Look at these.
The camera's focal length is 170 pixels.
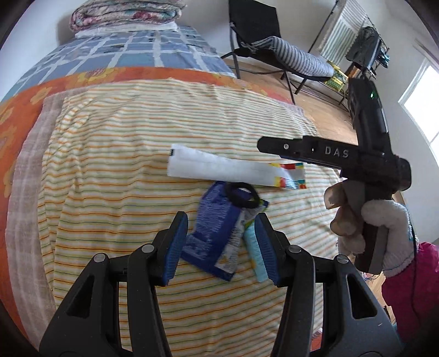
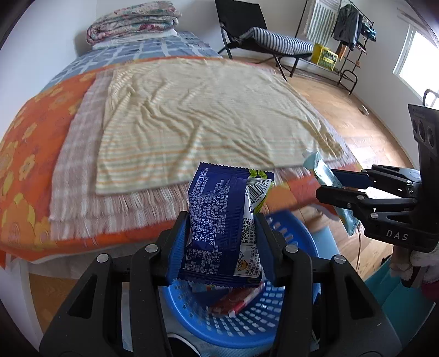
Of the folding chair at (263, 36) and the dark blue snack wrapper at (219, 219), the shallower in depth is the dark blue snack wrapper.
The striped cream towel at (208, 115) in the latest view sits 12 inches from the camera.
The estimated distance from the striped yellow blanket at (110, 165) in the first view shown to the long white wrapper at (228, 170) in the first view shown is 5 inches.
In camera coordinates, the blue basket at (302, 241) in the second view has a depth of 10 inches.
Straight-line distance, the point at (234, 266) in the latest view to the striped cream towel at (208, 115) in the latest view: 10 inches.
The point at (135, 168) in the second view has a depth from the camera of 8 inches.
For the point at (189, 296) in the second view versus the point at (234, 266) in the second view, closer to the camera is the point at (234, 266) in the second view.
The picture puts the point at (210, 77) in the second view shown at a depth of 16 inches.
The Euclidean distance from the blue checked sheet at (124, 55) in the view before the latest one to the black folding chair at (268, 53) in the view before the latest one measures 26 inches.
